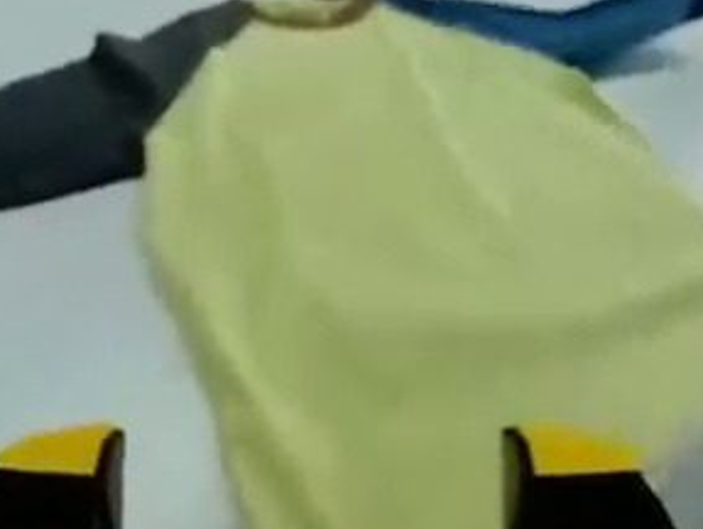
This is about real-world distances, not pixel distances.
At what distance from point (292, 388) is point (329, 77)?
231mm

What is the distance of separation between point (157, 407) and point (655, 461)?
0.218 metres

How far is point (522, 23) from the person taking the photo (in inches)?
17.34

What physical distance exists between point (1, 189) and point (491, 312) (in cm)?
26.9

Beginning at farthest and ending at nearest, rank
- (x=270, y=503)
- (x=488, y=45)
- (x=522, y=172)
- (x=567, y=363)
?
(x=488, y=45)
(x=522, y=172)
(x=567, y=363)
(x=270, y=503)

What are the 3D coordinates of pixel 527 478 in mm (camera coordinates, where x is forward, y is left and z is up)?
(90, -34, -41)

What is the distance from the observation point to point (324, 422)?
0.197 m

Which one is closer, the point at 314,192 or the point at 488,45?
the point at 314,192

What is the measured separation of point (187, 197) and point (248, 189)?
0.032 meters

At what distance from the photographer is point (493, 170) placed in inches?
12.13

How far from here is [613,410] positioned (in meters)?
0.214

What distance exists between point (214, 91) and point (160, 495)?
0.249 meters

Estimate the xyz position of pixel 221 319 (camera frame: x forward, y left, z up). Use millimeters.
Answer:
(216, 54, -24)

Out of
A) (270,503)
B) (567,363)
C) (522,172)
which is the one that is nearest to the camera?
(270,503)

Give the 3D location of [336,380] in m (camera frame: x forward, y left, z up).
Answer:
(0.209, 0.006, -0.047)

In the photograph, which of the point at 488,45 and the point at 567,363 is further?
the point at 488,45

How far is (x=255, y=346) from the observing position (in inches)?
8.34

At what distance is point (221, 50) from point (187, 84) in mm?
53

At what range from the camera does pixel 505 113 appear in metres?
0.350

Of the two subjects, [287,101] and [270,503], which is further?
[287,101]

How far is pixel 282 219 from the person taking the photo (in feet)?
0.850

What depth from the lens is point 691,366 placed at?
0.234 metres

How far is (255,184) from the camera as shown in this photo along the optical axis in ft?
0.893
